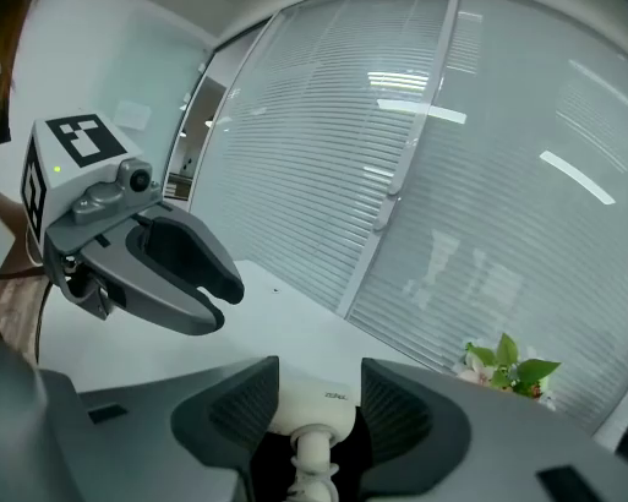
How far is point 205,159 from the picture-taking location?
963 mm

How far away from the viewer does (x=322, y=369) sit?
0.975ft

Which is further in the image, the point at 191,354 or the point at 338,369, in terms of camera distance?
the point at 338,369

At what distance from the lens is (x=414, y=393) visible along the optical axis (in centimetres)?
4.9

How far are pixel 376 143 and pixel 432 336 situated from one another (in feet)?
1.816

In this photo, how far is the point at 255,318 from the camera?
375 mm

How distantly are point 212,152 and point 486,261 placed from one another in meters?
1.287

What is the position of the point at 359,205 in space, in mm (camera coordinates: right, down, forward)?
(126, -130, 505)

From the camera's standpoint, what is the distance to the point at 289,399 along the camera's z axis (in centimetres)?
15.6

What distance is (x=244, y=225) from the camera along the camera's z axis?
0.750m

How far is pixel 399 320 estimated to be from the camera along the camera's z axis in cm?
44.6

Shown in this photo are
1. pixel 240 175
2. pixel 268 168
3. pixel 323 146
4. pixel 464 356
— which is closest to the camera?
pixel 464 356

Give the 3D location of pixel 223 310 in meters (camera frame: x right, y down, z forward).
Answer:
(-0.196, 0.124, 0.363)

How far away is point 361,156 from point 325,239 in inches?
10.59

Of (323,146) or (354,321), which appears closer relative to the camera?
(354,321)

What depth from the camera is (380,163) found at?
0.474 meters

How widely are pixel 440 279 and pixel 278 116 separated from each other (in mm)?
826

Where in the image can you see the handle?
(310, 487)
